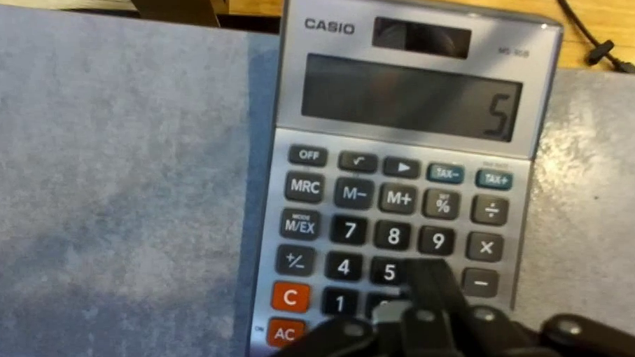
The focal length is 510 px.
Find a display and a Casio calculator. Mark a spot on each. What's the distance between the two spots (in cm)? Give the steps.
Display: at (408, 98), depth ≈ 19.4 cm
Casio calculator: at (402, 145), depth ≈ 19.7 cm
Gap across the image ≈ 1.7 cm
Depth gap = 19.7 − 19.4 = 0.3 cm
Straight-line distance = √(gap across the image² + depth gap²) = √(1.7² + 0.3²) = 1.7 cm
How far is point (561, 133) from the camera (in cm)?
21.7
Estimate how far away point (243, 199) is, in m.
0.21
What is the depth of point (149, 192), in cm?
20.8
